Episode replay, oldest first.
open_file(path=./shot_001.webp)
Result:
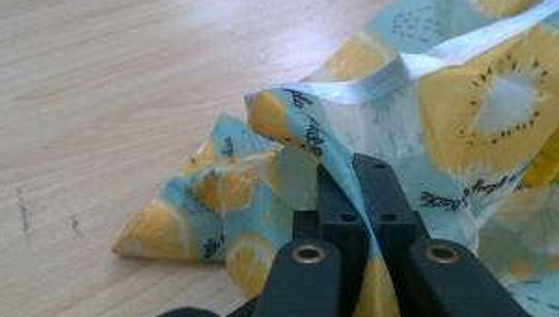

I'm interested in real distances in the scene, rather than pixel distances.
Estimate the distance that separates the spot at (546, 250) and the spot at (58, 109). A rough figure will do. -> Around 28 cm.
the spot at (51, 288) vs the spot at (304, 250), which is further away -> The spot at (51, 288).
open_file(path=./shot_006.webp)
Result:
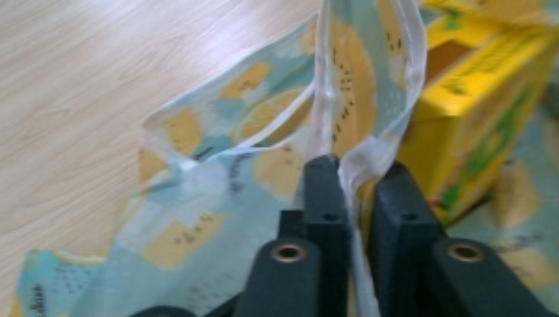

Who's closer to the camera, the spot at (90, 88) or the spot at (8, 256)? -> Should be the spot at (8, 256).
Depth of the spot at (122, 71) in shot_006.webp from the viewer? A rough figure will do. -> I'd say 30 cm.
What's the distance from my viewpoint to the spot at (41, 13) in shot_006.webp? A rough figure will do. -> 36 cm from the camera.
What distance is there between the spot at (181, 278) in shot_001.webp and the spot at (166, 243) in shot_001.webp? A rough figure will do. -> Somewhere around 2 cm.
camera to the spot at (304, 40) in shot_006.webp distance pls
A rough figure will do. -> Estimated at 30 cm.
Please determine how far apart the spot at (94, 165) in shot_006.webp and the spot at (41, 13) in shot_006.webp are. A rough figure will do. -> The distance is about 19 cm.
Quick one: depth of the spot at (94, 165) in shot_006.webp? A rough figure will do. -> Depth: 25 cm.
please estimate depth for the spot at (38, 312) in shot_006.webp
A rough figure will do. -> That's 16 cm.
